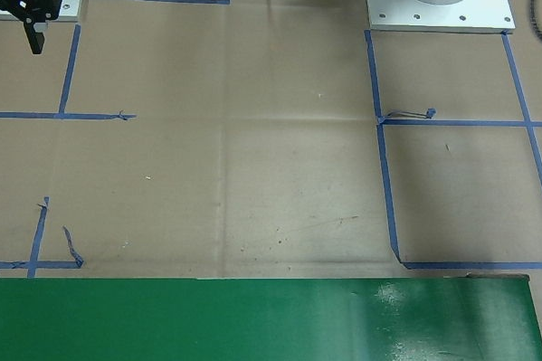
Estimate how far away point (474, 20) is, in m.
1.089
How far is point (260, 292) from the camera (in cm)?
76.8
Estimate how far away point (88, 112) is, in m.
0.969
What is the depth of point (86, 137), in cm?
94.7
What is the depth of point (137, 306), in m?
0.750
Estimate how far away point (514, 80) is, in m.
1.041
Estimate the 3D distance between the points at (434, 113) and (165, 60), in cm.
44.1
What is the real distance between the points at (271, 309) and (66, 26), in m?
0.606
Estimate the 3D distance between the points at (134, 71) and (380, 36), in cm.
41.8
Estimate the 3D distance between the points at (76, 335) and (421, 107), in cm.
60.9
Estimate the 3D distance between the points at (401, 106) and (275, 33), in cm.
24.7
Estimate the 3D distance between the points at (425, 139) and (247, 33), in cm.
34.3
